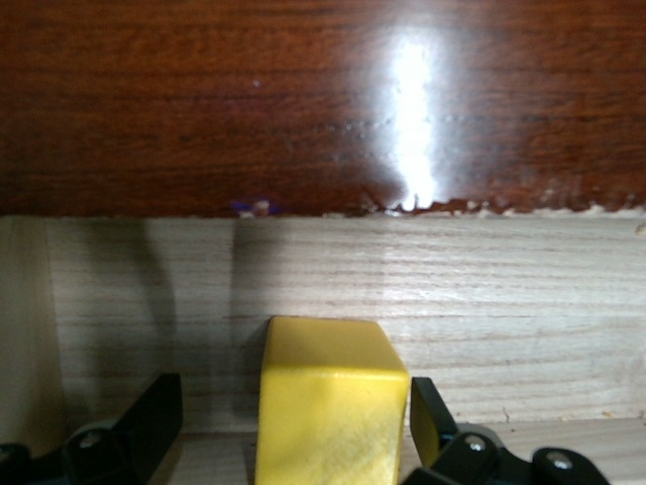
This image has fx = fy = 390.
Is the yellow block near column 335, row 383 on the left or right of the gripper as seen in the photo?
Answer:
Right.
